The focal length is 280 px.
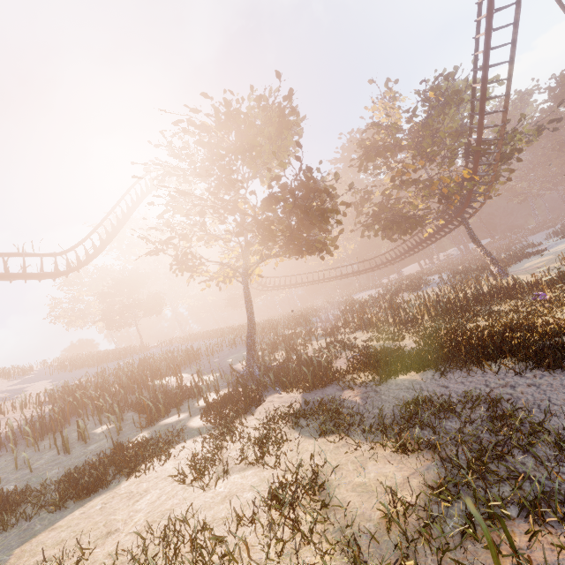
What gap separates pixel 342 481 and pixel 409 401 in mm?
3061

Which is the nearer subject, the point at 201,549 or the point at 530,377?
the point at 201,549

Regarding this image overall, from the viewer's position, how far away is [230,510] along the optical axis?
214 inches

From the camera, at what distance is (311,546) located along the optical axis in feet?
13.6

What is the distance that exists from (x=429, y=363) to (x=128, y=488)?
9.99 m

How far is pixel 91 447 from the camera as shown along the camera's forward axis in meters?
10.5

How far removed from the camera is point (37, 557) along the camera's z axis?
559 cm

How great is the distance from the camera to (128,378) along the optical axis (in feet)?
61.1

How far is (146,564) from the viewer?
451cm

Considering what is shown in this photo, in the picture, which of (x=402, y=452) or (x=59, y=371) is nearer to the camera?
(x=402, y=452)

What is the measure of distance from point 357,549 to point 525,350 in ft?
24.5

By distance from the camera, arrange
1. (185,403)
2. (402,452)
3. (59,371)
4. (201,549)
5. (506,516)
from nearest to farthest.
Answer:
(506,516)
(201,549)
(402,452)
(185,403)
(59,371)

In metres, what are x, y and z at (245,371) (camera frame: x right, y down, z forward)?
(-1.89, 4.59, 14.61)

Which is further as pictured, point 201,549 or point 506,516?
point 201,549

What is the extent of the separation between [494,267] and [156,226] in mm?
28268

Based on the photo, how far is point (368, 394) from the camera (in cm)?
898

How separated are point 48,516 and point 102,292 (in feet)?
127

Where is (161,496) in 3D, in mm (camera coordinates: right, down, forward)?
(-2788, 4952, 6535)

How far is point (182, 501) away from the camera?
20.1 ft

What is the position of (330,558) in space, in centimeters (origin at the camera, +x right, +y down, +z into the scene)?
(64, 369, 378)

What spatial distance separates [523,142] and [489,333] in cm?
2219

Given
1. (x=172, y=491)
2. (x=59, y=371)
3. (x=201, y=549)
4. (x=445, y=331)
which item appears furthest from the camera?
(x=59, y=371)

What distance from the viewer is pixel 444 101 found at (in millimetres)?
25688
